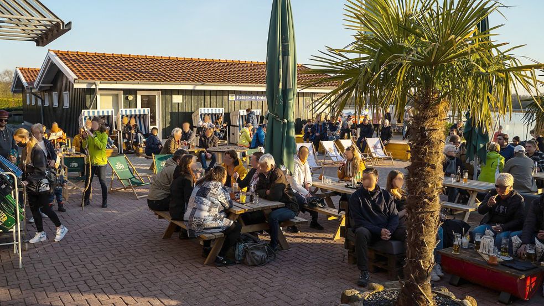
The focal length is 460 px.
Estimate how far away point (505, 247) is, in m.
5.258
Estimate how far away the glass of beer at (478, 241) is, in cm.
550.0
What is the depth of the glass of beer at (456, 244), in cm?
536.3
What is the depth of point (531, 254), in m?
5.133
